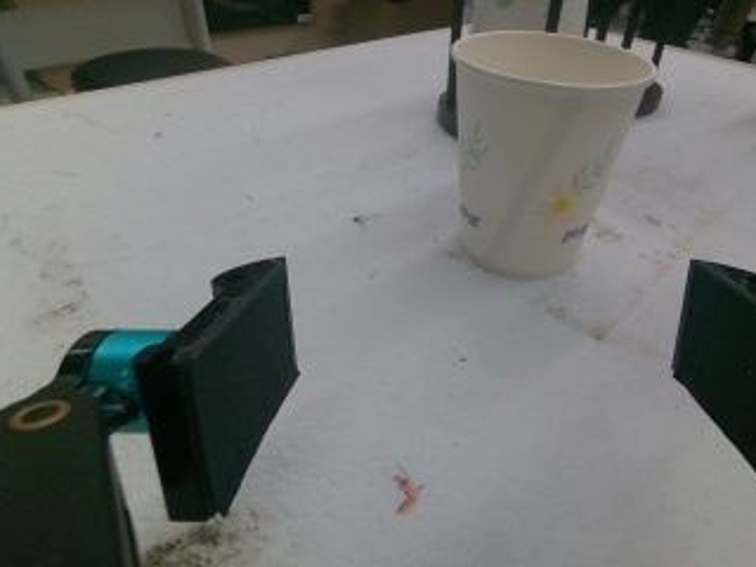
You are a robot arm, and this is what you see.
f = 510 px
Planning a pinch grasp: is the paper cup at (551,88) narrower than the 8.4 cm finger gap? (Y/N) Y
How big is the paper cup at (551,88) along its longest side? It measures roughly 10.1 cm.
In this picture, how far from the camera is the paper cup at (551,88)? It's 16.0 cm away.
